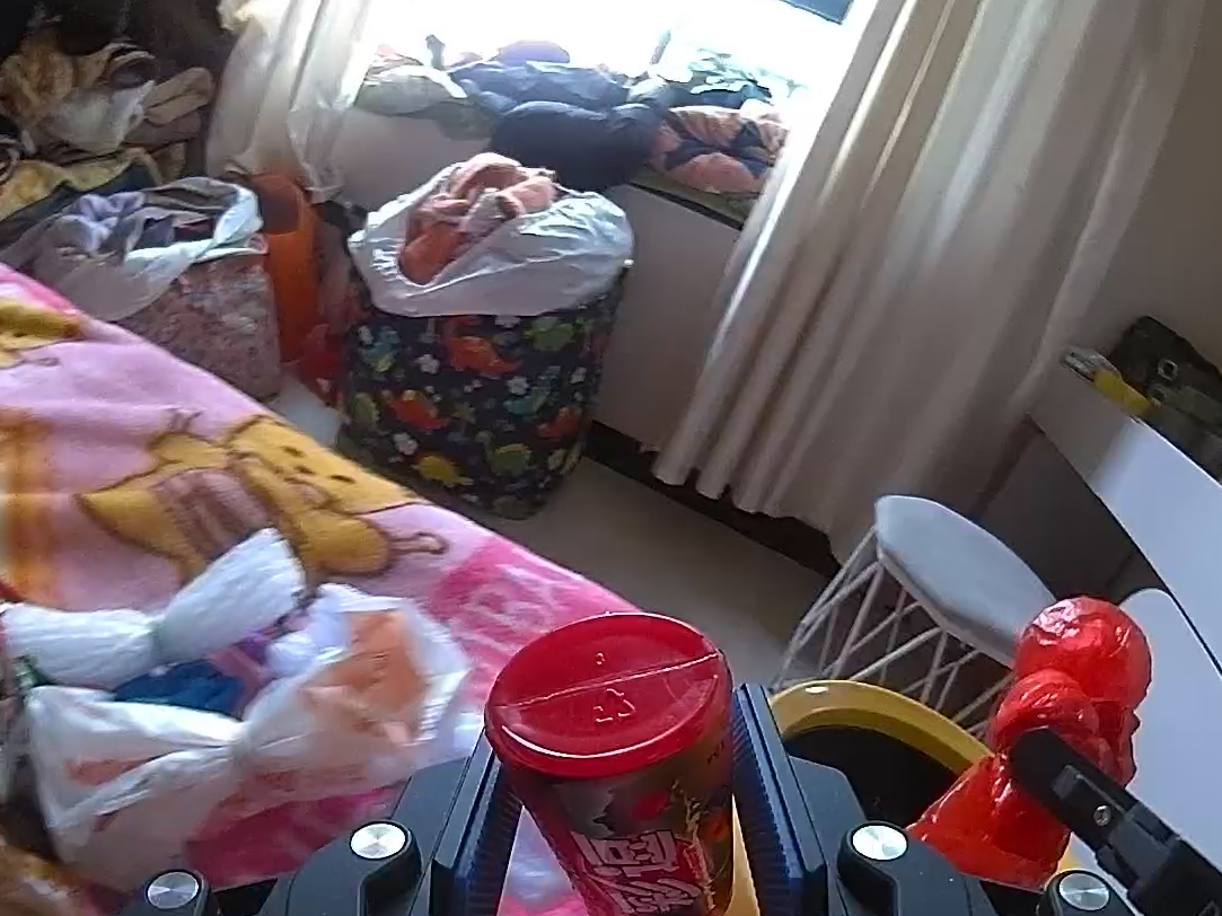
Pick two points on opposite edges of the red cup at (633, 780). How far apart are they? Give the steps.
True size ≈ 3.4 cm
Edge pixels: (506, 783), (730, 779)
Size in pixels = √((730 - 506)² + (783 - 779)²) = 224 px
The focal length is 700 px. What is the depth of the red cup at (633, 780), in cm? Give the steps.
Depth = focal length × true size / size in pixels = 700 × 3.4 / 224 = 10.6 cm
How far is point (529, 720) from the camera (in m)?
0.099
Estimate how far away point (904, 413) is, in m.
1.328
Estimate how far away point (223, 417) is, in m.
0.423
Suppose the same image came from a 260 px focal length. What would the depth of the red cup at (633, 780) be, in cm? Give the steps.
Depth = focal length × true size / size in pixels = 260 × 3.4 / 224 = 3.9 cm
